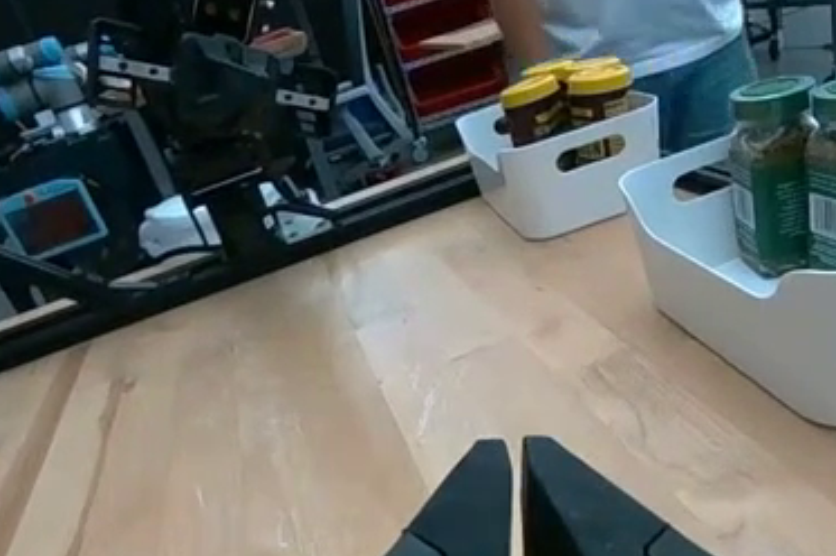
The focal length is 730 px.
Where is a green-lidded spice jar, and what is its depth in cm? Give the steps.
Location: (767, 102)
Edges: (730, 175), (804, 177)
Span in pixels = √((804 − 730)² + (177 − 175)²) = 74 px
Real span ≈ 4.1 cm
Distance from the camera = focal length × real span ÷ span in pixels = 730 × 4.1 ÷ 74 = 40.4 cm
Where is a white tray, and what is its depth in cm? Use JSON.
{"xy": [832, 337], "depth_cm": 29.0}
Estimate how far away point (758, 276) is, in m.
0.44
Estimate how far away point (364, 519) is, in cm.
35.2
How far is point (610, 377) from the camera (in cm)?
39.9
